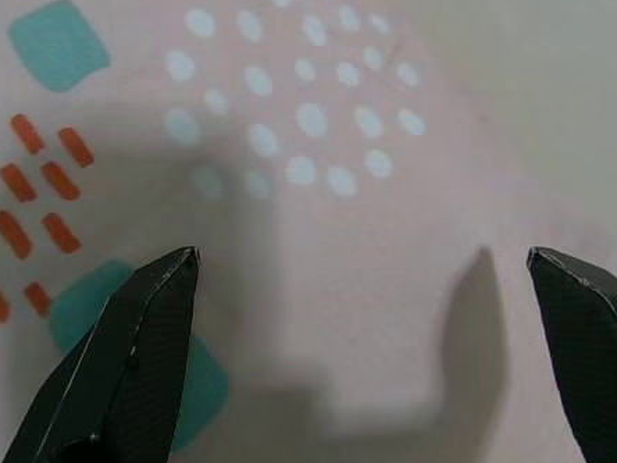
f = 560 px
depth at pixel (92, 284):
113 mm
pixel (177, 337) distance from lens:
98 mm
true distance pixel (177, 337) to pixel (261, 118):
55 mm
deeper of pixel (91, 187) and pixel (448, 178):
pixel (448, 178)
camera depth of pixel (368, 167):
134 mm
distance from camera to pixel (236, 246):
124 mm
